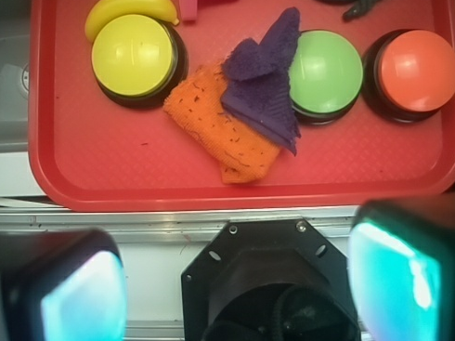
From the look of it, the orange cloth at (245, 153) is 25.0 cm from the camera.
A straight line from the orange cloth at (245, 153) to the purple cloth at (255, 98) would be 4.7 cm long.
Edge to edge, the green button at (326, 69) spans 6.2 cm.
For the yellow button at (132, 48), the width is 6.8 cm.
